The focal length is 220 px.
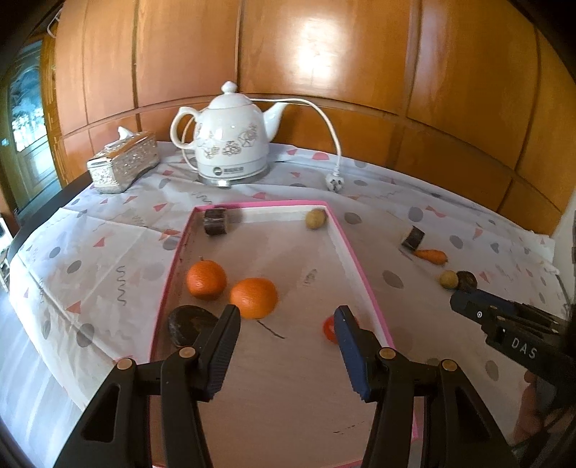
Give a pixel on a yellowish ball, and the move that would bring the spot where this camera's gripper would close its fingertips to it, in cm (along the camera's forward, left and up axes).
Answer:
(316, 219), offset (15.8, -4.0, 7.7)

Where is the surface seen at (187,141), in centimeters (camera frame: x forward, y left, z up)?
(52.4, 27.9, 30.9)

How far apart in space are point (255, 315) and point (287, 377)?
0.191ft

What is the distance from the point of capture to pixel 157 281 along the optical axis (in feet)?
0.730

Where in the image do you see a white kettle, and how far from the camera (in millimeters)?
(230, 144), 340 millimeters

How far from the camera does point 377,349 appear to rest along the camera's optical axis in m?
0.078

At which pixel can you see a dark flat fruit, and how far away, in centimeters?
(189, 324), 15.5 centimeters

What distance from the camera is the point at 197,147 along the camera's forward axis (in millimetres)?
356

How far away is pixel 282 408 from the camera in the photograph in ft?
0.450

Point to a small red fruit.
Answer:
(329, 329)

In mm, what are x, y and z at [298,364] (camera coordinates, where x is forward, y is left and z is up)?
(165, -10, -94)

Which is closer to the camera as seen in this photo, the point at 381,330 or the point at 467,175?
the point at 381,330

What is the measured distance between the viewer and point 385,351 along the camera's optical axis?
7.4 cm

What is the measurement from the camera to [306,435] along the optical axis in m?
0.121

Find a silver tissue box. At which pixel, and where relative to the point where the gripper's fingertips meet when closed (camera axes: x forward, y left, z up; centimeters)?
(122,164), offset (23.5, 36.3, 22.7)

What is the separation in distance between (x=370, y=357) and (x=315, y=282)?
0.160 m

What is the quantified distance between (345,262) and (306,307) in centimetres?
7.4

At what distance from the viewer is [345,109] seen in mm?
407

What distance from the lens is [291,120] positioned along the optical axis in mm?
449

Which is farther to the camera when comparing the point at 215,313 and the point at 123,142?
the point at 123,142

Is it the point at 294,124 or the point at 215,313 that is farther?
the point at 294,124

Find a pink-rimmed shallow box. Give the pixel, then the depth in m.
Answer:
(356, 268), 0.216 m

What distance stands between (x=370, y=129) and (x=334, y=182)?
180 mm
